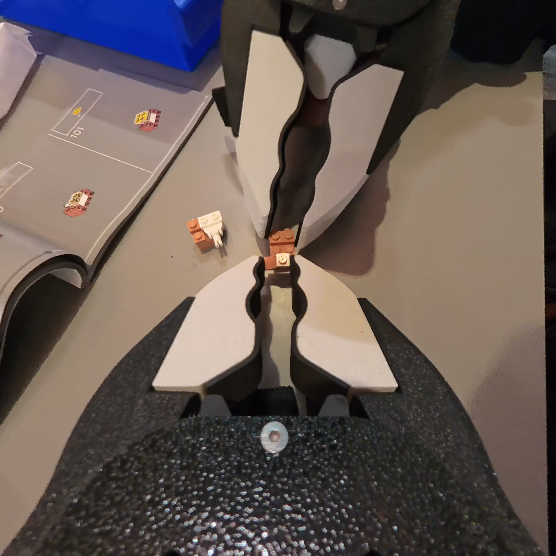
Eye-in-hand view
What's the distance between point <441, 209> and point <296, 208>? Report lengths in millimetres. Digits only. 105
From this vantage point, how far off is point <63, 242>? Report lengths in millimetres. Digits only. 170
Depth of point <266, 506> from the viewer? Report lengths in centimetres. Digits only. 4.0
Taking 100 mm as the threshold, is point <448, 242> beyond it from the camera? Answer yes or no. yes
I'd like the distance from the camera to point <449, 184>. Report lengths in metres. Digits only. 0.175
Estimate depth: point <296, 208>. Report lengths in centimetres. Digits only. 17.7
